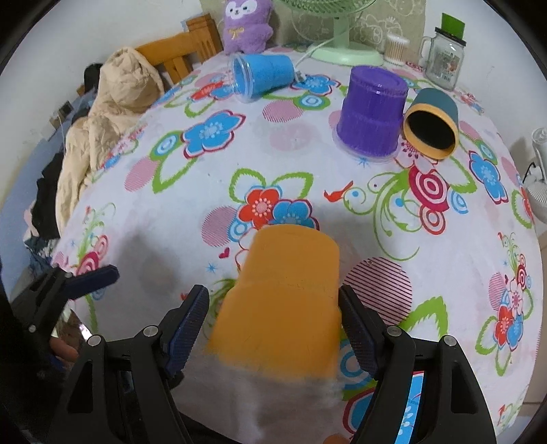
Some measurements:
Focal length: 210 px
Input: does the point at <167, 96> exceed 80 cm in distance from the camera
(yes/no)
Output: no
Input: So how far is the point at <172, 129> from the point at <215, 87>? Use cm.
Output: 12.5
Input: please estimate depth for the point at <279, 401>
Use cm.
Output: 11.1
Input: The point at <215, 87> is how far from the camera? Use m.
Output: 0.303
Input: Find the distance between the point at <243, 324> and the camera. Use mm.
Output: 84
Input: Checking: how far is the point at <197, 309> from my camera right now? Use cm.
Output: 9.8
